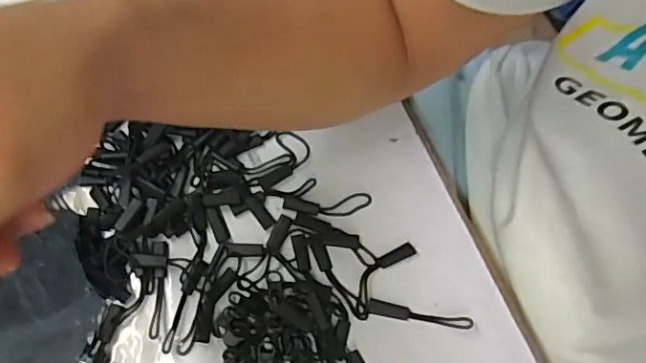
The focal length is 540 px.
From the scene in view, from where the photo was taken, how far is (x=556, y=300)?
39.9 centimetres

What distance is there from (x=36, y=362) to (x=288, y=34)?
0.239 metres

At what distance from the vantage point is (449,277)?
1.170 ft

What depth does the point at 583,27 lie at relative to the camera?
0.276m

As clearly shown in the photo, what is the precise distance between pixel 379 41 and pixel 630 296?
0.232 metres

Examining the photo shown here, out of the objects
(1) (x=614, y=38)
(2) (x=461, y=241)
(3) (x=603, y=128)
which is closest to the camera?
(1) (x=614, y=38)

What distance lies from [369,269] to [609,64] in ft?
0.548

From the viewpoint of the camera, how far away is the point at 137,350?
12.67 inches

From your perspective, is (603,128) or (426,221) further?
(426,221)

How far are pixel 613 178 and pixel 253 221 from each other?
0.213 meters

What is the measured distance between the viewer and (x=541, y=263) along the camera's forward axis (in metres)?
0.401

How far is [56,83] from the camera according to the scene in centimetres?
13.0

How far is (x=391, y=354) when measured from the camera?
33.9 centimetres

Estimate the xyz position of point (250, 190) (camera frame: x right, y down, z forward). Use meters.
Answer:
(-0.049, 0.006, 0.357)

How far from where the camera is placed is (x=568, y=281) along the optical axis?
0.393 meters

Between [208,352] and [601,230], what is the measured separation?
25.5cm

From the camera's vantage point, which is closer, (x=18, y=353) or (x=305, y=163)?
(x=18, y=353)

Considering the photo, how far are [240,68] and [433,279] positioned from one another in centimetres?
19.8

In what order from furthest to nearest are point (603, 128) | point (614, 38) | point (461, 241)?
point (461, 241) > point (603, 128) > point (614, 38)

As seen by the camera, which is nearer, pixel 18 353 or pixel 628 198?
pixel 18 353

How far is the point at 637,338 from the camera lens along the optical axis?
14.83 inches

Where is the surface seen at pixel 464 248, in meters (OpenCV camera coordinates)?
(0.086, 0.043, 0.364)

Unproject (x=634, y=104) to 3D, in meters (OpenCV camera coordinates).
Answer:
(0.155, -0.039, 0.310)
